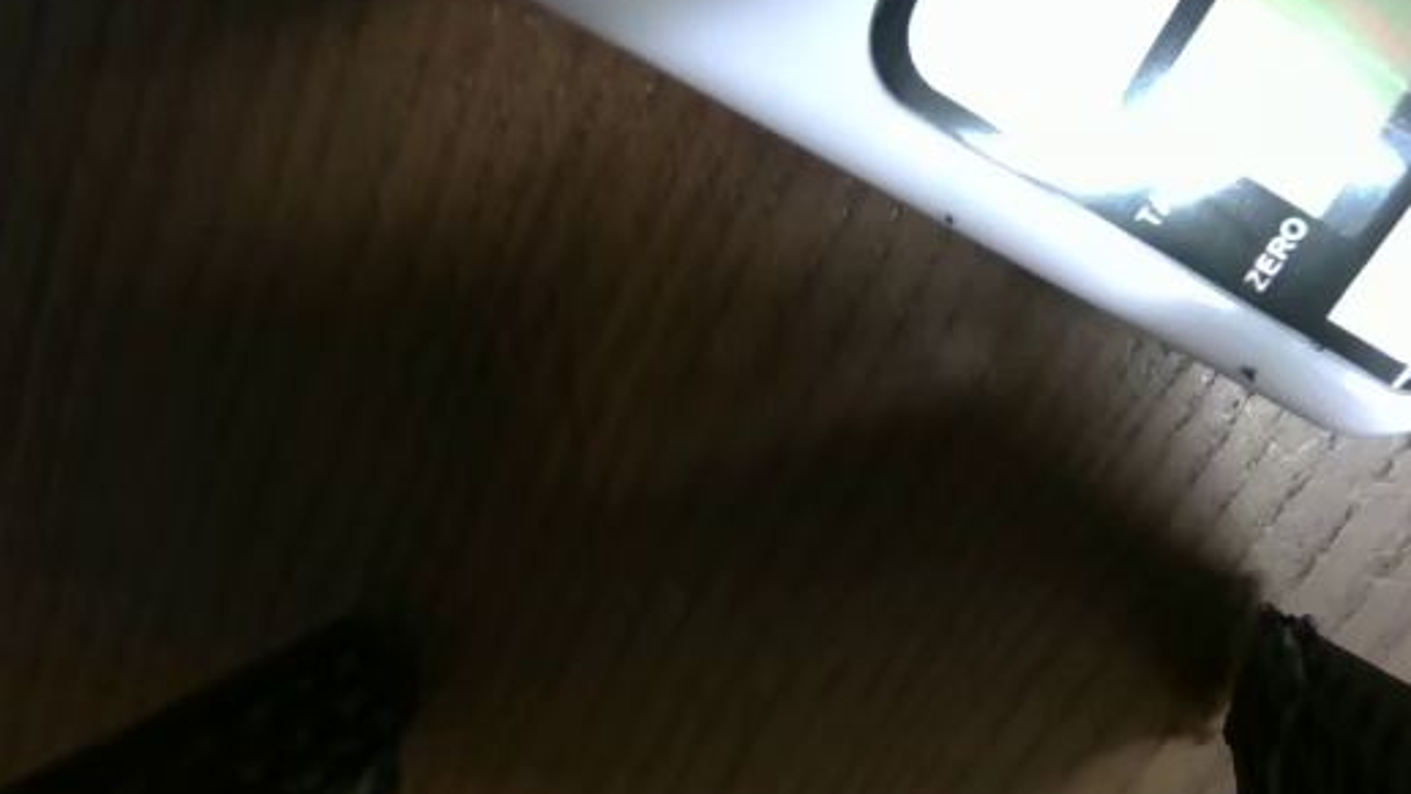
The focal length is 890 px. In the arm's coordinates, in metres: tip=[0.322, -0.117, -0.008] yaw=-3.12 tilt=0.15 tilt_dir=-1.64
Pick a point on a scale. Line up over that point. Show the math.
Scale: at (1278, 94)
Where the gripper would land: (818, 666)
Offset right in the picture: about 0.032 m
Offset up in the picture: about 0.060 m
Picture right, in the arm's axes = (cos(yaw), sin(yaw)) = (cos(-3.12), sin(-3.12)) = (-1.000, -0.022)
Picture up, in the arm's axes = (-sin(yaw), cos(yaw)) = (0.022, -1.000)
Move = offset right * picture right + offset up * picture up = 0.032 * (-1.000, -0.022) + 0.060 * (0.022, -1.000) = (-0.031, -0.061) m
Target = tip + move = (0.322, -0.117) + (-0.031, -0.061) = (0.291, -0.178) m
Distance to move = sqrt((-0.031)^2 + (-0.061)^2) = 0.068 m
Lined up before the move (within 0.02 m)? 0.068 >= 0.02, so no
